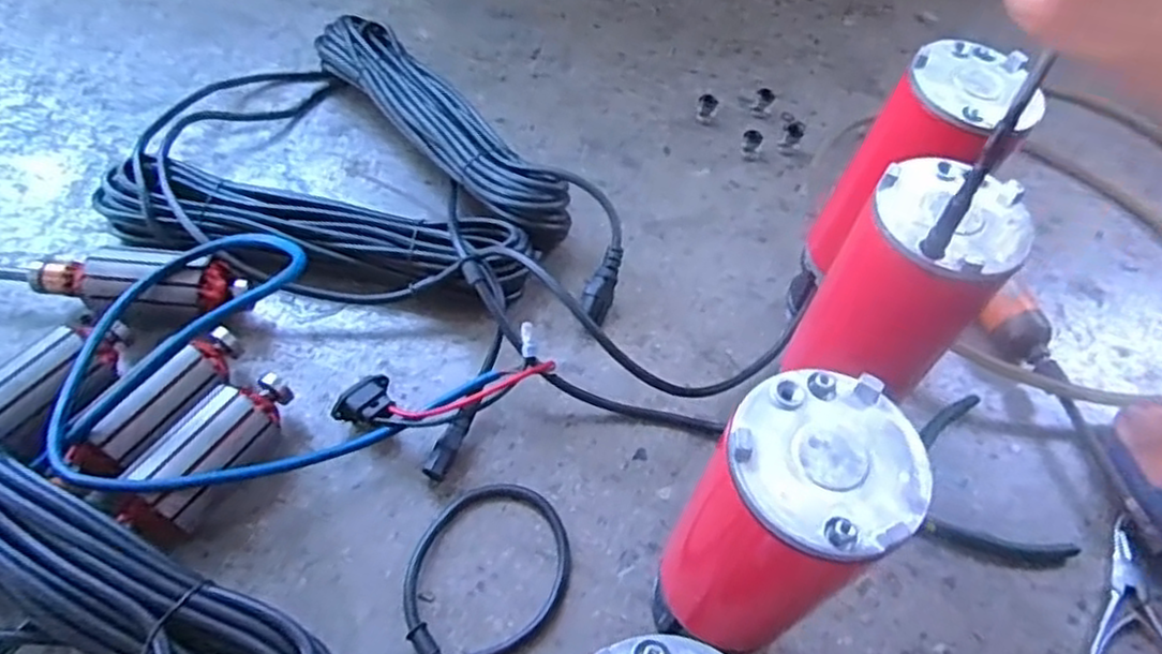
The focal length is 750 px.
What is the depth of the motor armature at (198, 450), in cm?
48.4
